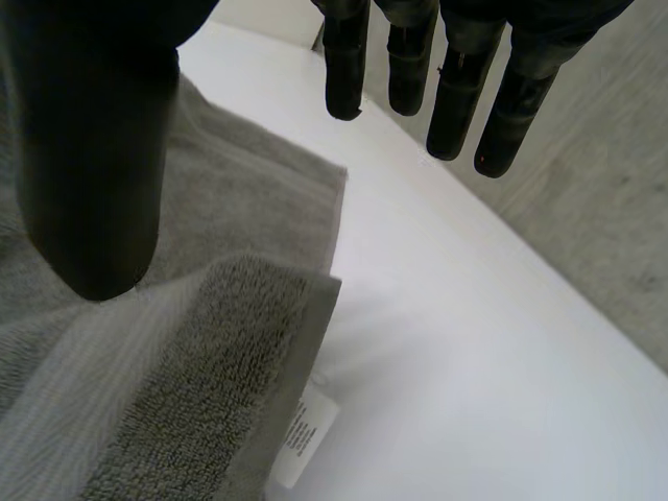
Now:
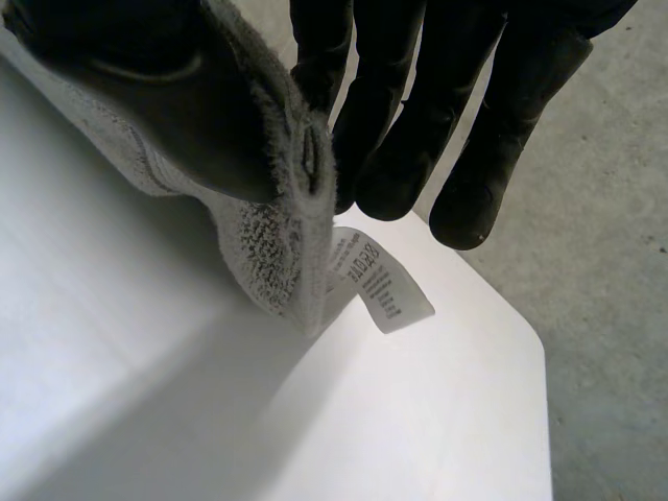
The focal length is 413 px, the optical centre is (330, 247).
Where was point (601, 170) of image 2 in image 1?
out of view
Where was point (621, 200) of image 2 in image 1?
out of view
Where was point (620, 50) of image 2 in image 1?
out of view
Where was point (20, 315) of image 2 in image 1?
out of view
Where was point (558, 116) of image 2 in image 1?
out of view
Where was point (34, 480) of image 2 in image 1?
out of view
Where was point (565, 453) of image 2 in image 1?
out of view
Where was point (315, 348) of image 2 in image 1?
out of view
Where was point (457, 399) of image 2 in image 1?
out of view
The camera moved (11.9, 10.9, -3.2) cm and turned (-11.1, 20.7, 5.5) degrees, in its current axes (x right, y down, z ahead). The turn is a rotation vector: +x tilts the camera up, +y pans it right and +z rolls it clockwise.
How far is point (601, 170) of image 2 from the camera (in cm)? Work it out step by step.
Match in image 1: out of view, so can't triangulate
Depth: about 56.8 cm
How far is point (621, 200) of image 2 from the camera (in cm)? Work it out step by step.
Match in image 1: out of view, so can't triangulate
Depth: about 57.0 cm
